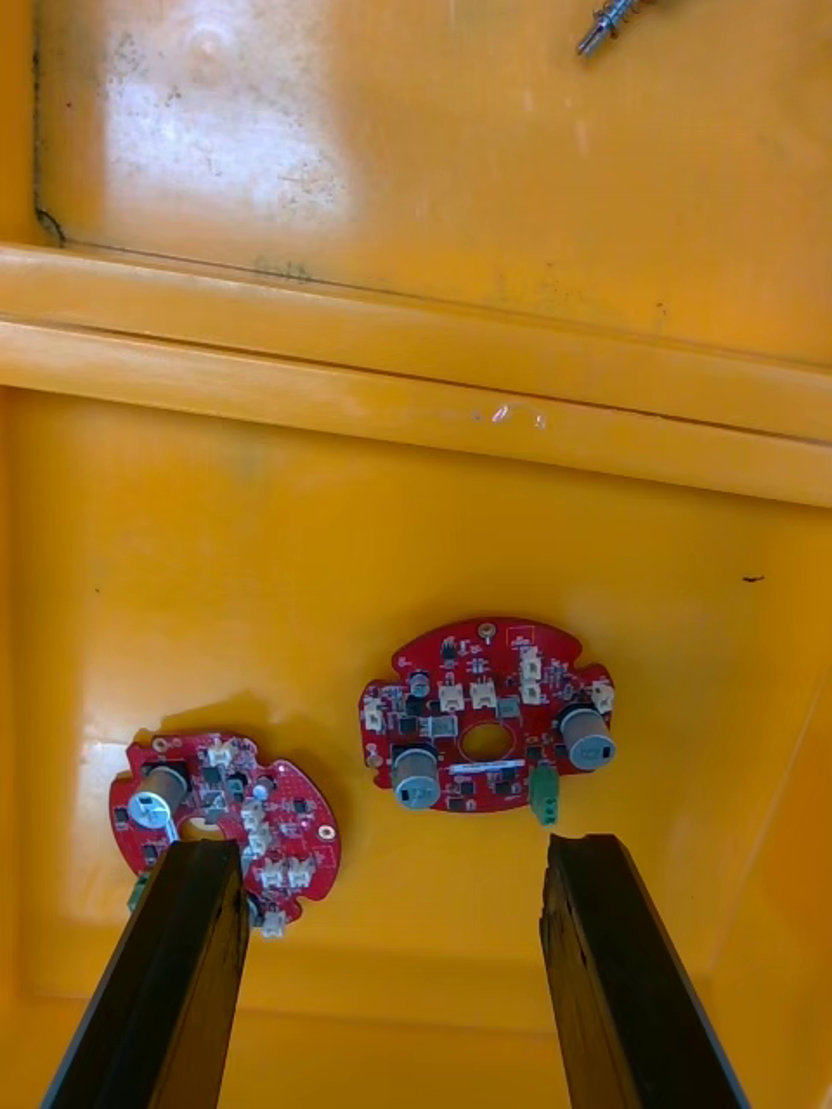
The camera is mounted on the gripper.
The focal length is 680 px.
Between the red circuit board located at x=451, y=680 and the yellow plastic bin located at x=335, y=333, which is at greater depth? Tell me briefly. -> The red circuit board is the farther one.
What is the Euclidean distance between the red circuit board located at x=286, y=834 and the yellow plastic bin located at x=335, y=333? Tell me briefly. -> It's about 7.5 inches.
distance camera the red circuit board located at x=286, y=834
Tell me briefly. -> 10.1 inches.
